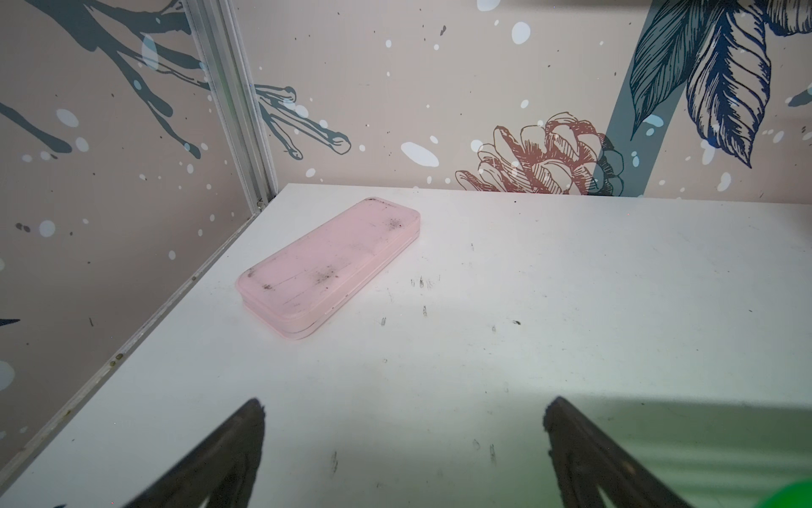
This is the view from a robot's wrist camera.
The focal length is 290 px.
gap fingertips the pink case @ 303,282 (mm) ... 186
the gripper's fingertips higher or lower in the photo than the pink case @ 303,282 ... lower
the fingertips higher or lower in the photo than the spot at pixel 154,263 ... lower
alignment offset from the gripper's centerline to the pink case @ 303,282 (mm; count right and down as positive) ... (-88, 53)
